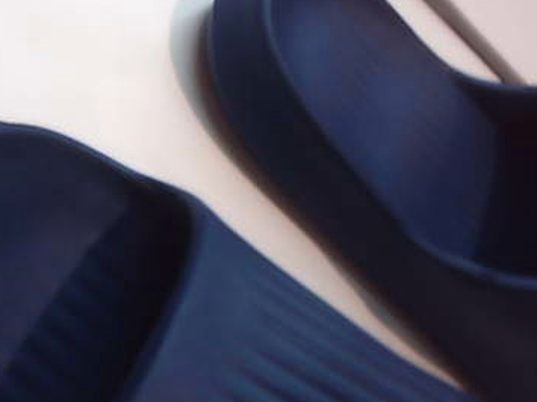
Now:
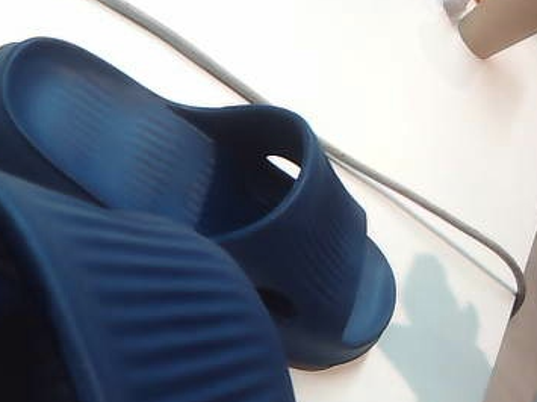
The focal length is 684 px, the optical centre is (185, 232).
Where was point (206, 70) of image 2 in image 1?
[447, 27]
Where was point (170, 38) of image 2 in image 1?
out of view
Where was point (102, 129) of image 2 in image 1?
[370, 93]
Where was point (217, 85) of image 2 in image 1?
[459, 49]
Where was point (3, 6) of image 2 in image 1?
out of view
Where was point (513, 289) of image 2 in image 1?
out of view
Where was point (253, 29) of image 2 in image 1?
out of view
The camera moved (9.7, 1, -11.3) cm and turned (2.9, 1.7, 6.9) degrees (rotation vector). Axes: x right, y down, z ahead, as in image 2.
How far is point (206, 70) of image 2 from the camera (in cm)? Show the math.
Match in image 1: (447, 27)
Lens distortion: small
With the camera's turn undone = (447, 27) rotated by (-2.9, -1.7, -6.9) degrees = (397, 38)
Disparity in x = 397 - 206 = 191 px
Pixels from centre = 397 - 185 = 212 px
Depth = (focal length * move right - pixels from centre * move ahead) / disparity = (684 * 9.7 - 212 * (-11.3)) / 191 = (6634.8 - (-2395.6)) / 191 = 9030.4 / 191 = 47.3 cm
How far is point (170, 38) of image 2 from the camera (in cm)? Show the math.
Match in image 1: out of view, so can't triangulate
Estimated depth ≈ 46.3 cm
